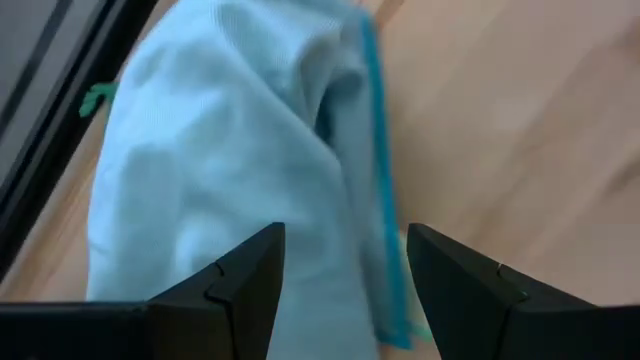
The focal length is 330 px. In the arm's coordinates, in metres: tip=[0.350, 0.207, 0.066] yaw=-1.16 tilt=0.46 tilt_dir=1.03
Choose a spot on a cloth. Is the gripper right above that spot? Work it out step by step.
Cloth: at (245, 146)
Where the gripper would land: (374, 222)
Gap right in the picture ≈ -0.047 m
Gap up in the picture ≈ 0.035 m
Picture right, in the arm's axes = (cos(yaw), sin(yaw)) = (cos(-1.16), sin(-1.16)) = (0.399, -0.917)
Picture up, in the arm's axes = (-sin(yaw), cos(yaw)) = (0.917, 0.399)
Move = gap right × picture right + gap up × picture up = -0.047 × (0.399, -0.917) + 0.035 × (0.917, 0.399) = (0.013, 0.057) m
Target = tip + move = (0.350, 0.207) + (0.013, 0.057) = (0.363, 0.264) m
Length of the move = √(0.013² + 0.057²) = 0.058 m
Lined up (within 0.02 m)? 0.058 ≥ 0.02, so no
